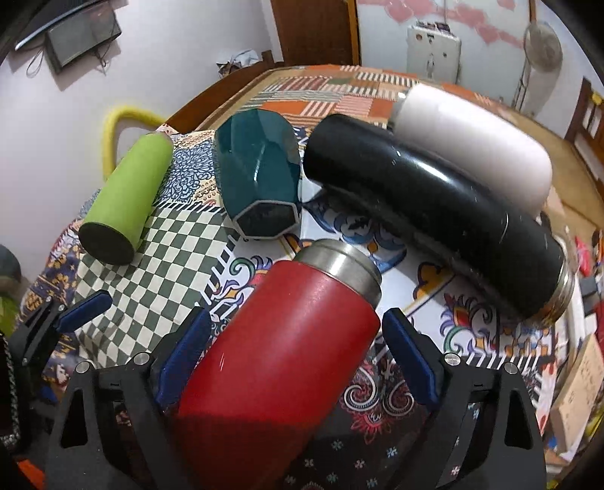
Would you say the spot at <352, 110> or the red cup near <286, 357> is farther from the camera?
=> The spot at <352, 110>.
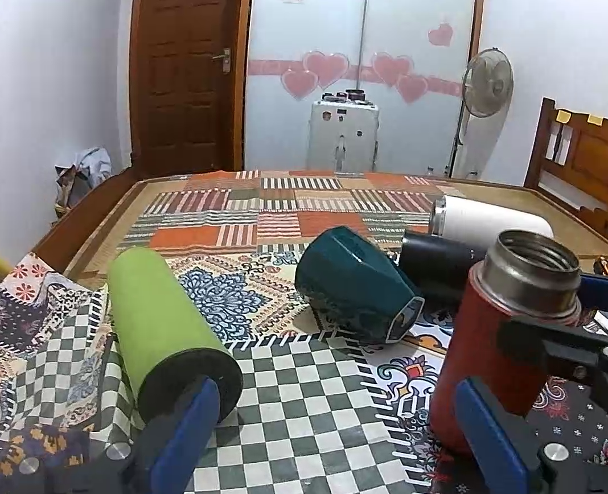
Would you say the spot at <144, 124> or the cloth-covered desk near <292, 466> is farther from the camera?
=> The spot at <144, 124>.
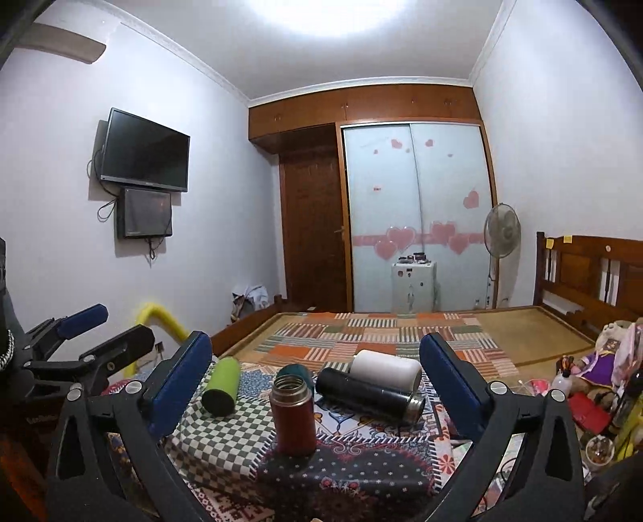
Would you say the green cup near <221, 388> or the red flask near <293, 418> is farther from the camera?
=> The green cup.
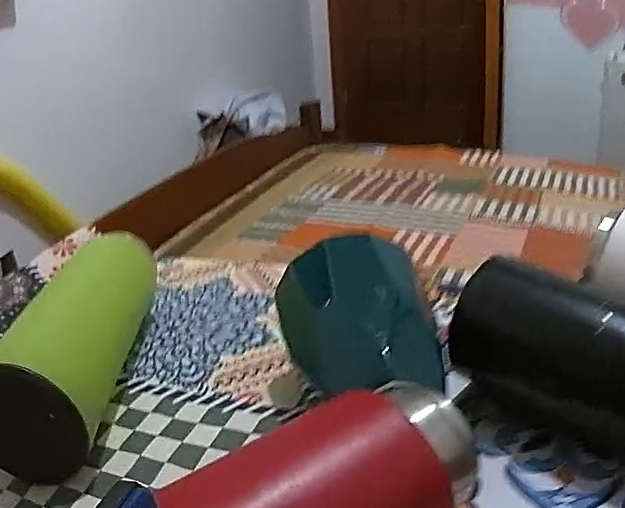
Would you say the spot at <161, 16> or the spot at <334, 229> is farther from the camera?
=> The spot at <161, 16>.
